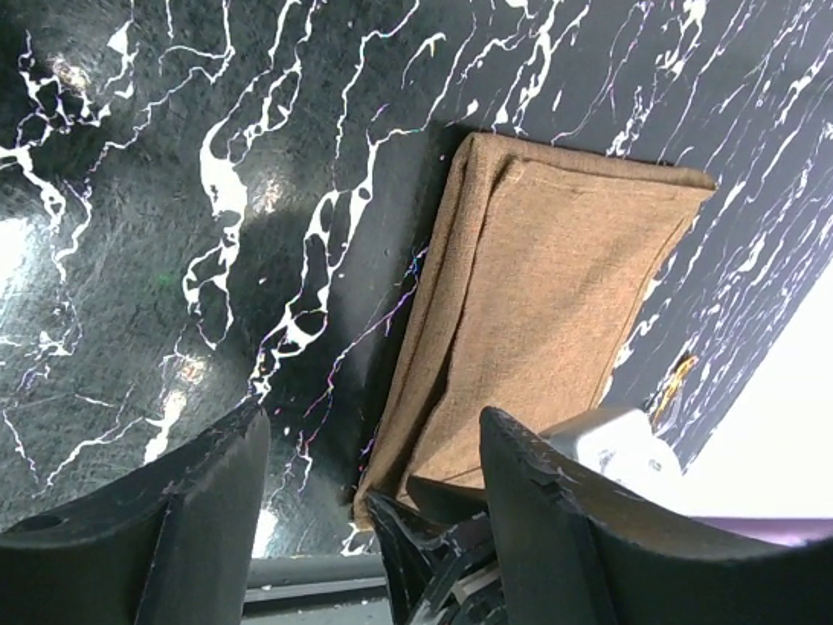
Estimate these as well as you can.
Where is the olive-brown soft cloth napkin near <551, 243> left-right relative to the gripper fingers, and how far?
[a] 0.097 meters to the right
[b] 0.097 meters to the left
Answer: [a]
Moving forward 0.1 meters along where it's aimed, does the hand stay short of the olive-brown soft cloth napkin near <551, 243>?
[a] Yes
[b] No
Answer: [a]
